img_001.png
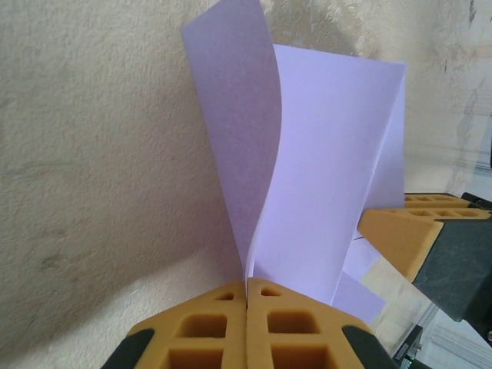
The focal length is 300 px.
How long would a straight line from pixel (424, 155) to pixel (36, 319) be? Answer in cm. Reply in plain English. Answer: Measured point to point, pixel (424, 155) and pixel (36, 319) are 32.7 centimeters apart.
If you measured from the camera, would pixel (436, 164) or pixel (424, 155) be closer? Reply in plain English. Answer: Between pixel (436, 164) and pixel (424, 155), the one that comes first in depth is pixel (424, 155).
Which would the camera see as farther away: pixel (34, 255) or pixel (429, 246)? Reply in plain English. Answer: Between pixel (34, 255) and pixel (429, 246), the greater distance from the camera belongs to pixel (429, 246).
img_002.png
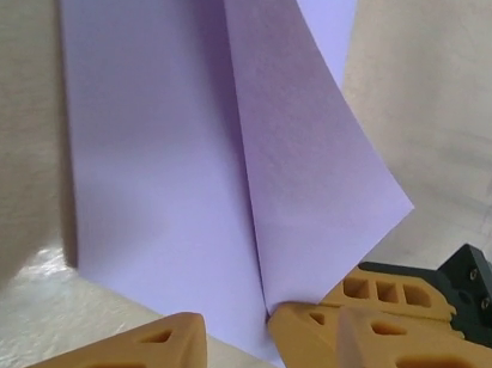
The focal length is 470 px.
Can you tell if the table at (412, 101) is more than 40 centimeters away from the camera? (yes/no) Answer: No
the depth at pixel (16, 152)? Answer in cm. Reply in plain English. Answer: The scene depth at pixel (16, 152) is 8.6 centimeters.
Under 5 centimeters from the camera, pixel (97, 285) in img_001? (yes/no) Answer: No
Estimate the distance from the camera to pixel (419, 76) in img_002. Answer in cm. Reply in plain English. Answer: From the lens, pixel (419, 76) in img_002 is about 21.7 centimeters away.
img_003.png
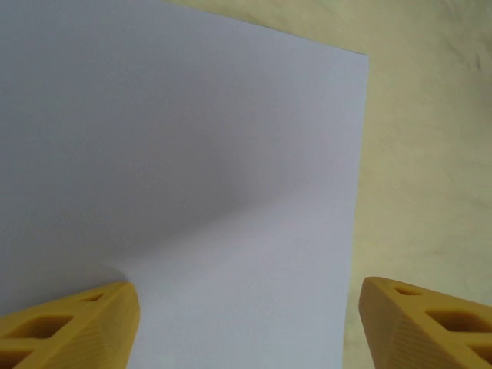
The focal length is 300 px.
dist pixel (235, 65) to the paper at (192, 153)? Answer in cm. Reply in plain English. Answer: distance from pixel (235, 65) to the paper at (192, 153) is roughly 3.5 centimeters
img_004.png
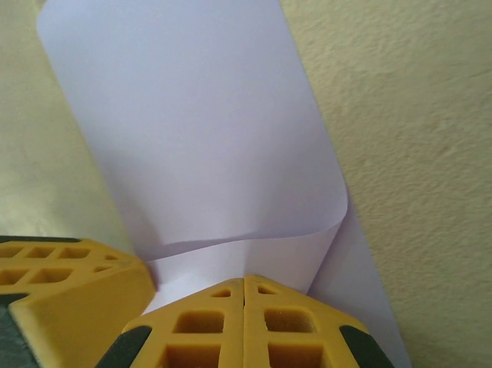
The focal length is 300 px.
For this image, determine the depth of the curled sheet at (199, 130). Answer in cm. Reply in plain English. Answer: The range from the camera to the curled sheet at (199, 130) is 9.1 centimeters.
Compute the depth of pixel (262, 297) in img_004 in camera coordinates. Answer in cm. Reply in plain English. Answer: Pixel (262, 297) in img_004 has a depth from the camera of 7.6 centimeters.
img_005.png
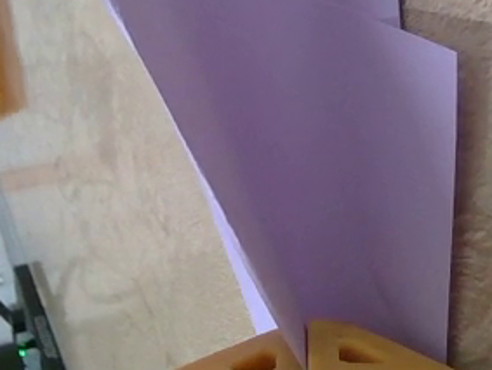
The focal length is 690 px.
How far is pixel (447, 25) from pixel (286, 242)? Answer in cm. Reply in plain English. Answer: The distance from pixel (447, 25) to pixel (286, 242) is 3.5 centimeters.
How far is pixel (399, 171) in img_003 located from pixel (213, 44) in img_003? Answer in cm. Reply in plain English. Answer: Pixel (399, 171) in img_003 and pixel (213, 44) in img_003 sit about 13.4 centimeters from each other.
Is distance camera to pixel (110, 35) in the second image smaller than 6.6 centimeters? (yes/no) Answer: No
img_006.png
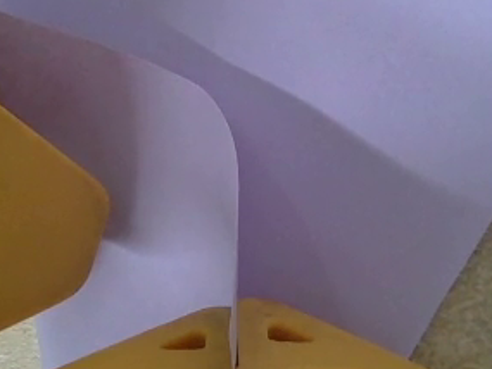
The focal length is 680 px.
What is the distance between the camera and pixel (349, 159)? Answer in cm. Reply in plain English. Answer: Measured from the camera, pixel (349, 159) is 9.2 centimeters away.
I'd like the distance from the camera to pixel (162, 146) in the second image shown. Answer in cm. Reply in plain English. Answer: From the lens, pixel (162, 146) in the second image shown is about 11.1 centimeters away.
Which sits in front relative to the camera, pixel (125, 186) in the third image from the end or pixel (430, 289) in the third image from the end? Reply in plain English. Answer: Looking at pixel (125, 186) in the third image from the end and pixel (430, 289) in the third image from the end, the camera sits closer to pixel (430, 289) in the third image from the end.
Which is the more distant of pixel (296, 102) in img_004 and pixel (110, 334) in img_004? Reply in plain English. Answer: Of pixel (296, 102) in img_004 and pixel (110, 334) in img_004, the more remote from the camera is pixel (110, 334) in img_004.
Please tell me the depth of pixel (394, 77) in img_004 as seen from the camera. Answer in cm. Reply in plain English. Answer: The z-distance from the camera to pixel (394, 77) in img_004 is 5.6 centimeters.
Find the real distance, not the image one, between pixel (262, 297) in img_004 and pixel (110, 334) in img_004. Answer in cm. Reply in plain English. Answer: The estimated distance from pixel (110, 334) in img_004 to pixel (262, 297) in img_004 is 5.5 centimeters.
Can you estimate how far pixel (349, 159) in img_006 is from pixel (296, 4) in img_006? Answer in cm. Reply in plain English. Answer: Measured point to point, pixel (296, 4) in img_006 and pixel (349, 159) in img_006 are 2.3 centimeters apart.
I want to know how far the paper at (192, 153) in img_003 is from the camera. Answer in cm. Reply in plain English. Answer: Measured from the camera, the paper at (192, 153) in img_003 is 10.0 centimeters away.
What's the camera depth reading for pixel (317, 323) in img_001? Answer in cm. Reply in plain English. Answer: The scene depth at pixel (317, 323) in img_001 is 6.5 centimeters.
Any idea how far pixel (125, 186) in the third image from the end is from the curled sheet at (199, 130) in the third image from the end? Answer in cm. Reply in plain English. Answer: A string stretched from pixel (125, 186) in the third image from the end to the curled sheet at (199, 130) in the third image from the end would measure 5.3 centimeters.
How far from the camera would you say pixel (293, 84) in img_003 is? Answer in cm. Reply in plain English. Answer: Pixel (293, 84) in img_003 appears at a camera distance of 12.1 centimeters.
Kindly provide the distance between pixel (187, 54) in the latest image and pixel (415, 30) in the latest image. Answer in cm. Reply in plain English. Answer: Measured point to point, pixel (187, 54) in the latest image and pixel (415, 30) in the latest image are 3.4 centimeters apart.
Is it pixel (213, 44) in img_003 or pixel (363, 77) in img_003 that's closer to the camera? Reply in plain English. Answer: Of the two, pixel (213, 44) in img_003 and pixel (363, 77) in img_003, the one nearest the camera is pixel (213, 44) in img_003.
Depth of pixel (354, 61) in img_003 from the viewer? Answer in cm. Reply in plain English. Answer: Pixel (354, 61) in img_003 is at a depth of 13.9 centimeters.
